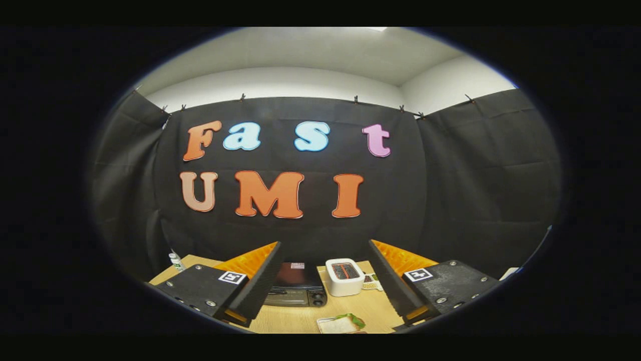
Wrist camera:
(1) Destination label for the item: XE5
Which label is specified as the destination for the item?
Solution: XE5
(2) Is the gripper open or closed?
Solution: It is open.
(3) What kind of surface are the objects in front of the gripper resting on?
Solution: They are resting on a light wood-coloured tabletop.
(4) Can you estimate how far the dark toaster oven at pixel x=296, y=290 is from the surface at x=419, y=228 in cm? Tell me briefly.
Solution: roughly 94.5 centimetres
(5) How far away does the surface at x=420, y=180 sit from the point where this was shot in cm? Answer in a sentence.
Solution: The surface at x=420, y=180 sits about 101.3 centimetres away.
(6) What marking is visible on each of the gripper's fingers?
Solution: Each finger bears a square black-and-white fiducial-style marker.
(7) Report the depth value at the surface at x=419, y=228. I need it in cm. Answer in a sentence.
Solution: I'd say 98.8 centimetres.
